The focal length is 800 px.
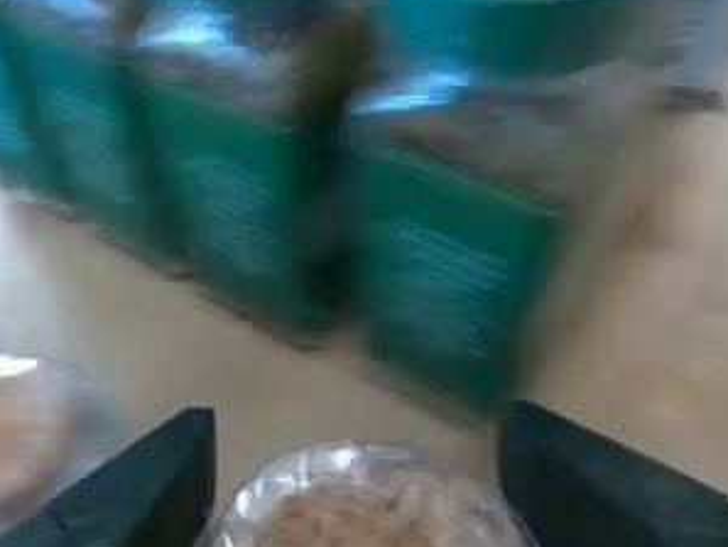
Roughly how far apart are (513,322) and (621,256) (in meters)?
0.138

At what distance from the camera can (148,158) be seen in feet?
0.653

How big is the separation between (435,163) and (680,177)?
207 mm

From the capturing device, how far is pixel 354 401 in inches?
7.75

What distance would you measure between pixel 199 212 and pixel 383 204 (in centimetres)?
5.8

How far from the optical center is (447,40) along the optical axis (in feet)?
0.426

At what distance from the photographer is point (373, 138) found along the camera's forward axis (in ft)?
0.496

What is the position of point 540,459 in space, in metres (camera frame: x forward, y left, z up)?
(0.091, -0.020, -0.021)

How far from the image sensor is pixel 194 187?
192mm

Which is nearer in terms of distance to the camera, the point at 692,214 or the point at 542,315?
the point at 542,315

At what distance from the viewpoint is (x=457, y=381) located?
18.8 cm

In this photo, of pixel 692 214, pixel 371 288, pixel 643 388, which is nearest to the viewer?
pixel 371 288

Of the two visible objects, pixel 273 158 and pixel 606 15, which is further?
pixel 273 158

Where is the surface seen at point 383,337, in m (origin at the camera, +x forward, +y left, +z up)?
(0.192, -0.004, -0.015)

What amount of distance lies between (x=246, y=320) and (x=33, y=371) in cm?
8.8

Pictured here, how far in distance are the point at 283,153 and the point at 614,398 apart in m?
0.140

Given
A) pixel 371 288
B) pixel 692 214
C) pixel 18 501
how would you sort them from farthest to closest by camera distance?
pixel 692 214
pixel 371 288
pixel 18 501

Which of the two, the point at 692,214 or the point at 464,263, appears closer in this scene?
the point at 464,263

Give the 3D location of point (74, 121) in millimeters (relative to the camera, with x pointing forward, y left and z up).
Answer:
(205, 77, 40)

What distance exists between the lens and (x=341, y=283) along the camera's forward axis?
7.87 inches

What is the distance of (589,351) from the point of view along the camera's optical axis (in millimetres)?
263

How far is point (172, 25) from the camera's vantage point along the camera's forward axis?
16.1 centimetres

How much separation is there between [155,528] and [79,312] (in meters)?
0.160
